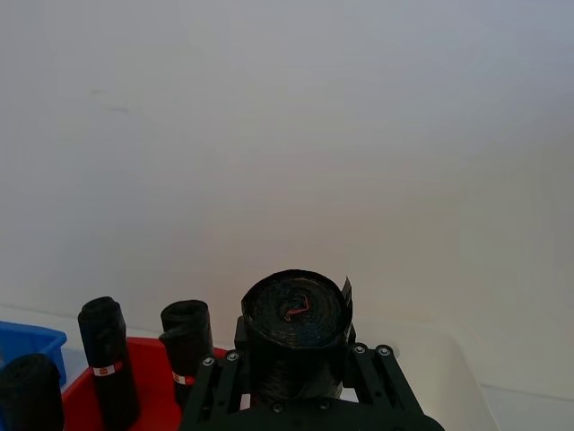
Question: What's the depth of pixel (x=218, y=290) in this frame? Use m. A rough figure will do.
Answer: It's 0.53 metres away.

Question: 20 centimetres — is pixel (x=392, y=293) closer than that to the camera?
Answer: no

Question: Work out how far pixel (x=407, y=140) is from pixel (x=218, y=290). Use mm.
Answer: Roughly 334 millimetres in a straight line.

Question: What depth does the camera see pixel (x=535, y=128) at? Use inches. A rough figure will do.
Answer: About 15 inches from the camera.

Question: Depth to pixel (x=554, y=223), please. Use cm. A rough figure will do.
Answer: 39 centimetres.

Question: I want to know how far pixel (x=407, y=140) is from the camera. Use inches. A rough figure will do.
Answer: I'd estimate 16 inches.

